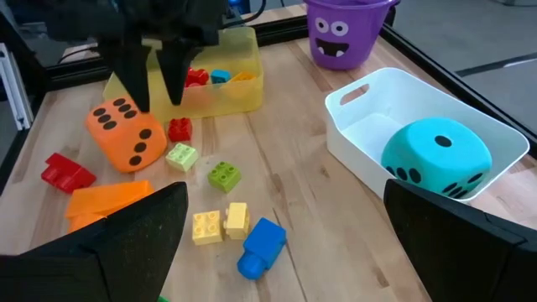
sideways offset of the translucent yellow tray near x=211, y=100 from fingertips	Left: 101 mm.
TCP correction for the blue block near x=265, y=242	Left: 13 mm; down: 136 mm.
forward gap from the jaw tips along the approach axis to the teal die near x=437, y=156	160 mm.
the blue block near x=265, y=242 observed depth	285 mm.
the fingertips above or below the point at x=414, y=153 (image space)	Below.
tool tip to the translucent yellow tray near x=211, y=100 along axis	343 mm.
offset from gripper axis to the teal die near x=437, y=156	Right: 162 mm; down: 48 mm.
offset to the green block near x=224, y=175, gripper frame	Left: 68 mm; down: 103 mm; forward: 228 mm.
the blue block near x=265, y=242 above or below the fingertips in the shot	Below.
